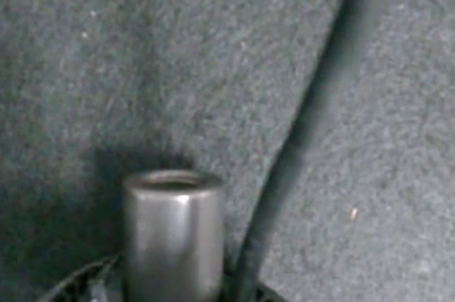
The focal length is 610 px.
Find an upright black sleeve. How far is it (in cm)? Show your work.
Position in the image: (171, 255)
Opposite edges: (125, 273), (222, 273)
Size in the image = 222 - 125 = 97 px
Real size: about 1.8 cm
Depth = focal length * real size / size in the image = 610 * 1.8 / 97 = 11.3 cm
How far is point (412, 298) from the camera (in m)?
0.124
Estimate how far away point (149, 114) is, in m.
0.121
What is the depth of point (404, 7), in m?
0.119
